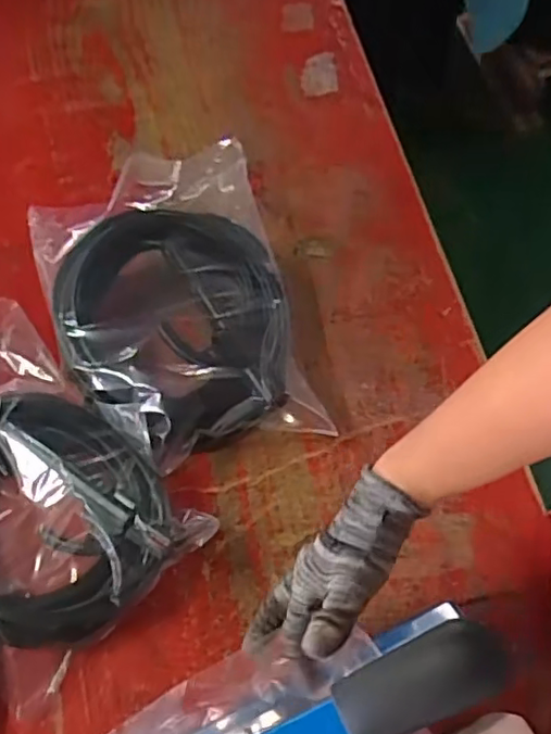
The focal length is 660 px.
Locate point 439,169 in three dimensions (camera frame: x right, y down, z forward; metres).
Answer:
(0.368, -0.421, 1.648)

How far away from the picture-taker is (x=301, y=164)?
77.7 centimetres

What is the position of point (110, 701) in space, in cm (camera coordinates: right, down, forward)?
(-14.2, 28.8, 51.7)

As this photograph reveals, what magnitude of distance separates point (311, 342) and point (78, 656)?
36.8cm

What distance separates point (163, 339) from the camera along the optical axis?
1.993 ft

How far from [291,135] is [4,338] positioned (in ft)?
1.27

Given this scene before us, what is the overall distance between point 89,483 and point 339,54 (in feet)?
1.91

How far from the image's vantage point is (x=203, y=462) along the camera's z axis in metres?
0.62

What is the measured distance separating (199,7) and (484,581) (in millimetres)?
747

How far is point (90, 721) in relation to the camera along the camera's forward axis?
0.51m

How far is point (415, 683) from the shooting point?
0.33m

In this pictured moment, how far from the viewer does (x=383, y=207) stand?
74.6 cm

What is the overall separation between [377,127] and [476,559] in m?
0.49

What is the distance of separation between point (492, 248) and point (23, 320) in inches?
53.24

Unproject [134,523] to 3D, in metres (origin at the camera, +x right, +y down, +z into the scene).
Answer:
(-0.118, 0.134, 0.529)

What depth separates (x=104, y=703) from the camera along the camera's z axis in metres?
0.52

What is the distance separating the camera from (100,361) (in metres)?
0.60

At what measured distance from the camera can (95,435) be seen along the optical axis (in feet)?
1.92
